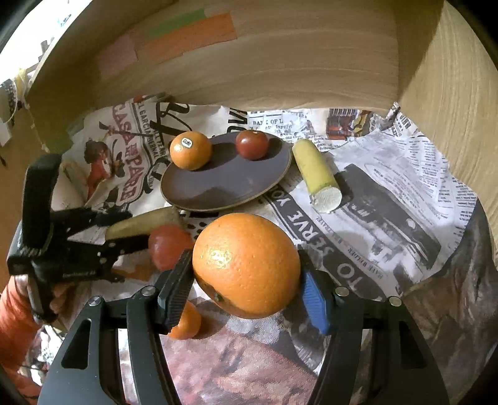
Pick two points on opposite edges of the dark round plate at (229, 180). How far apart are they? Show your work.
Real size ≈ 19.4 cm
Opposite edges: (161, 192), (291, 149)
Size in the image = √((291 − 161)² + (192 − 149)²) = 137 px
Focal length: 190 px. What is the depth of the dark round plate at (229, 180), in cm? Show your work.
Distance from the camera = focal length × real size ÷ size in the image = 190 × 19.4 ÷ 137 = 26.9 cm
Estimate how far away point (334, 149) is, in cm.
28.1
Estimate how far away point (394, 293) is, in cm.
10.8
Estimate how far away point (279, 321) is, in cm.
12.2
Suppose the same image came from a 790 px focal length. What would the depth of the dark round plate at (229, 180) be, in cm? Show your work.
Distance from the camera = focal length × real size ÷ size in the image = 790 × 19.4 ÷ 137 = 111.9 cm
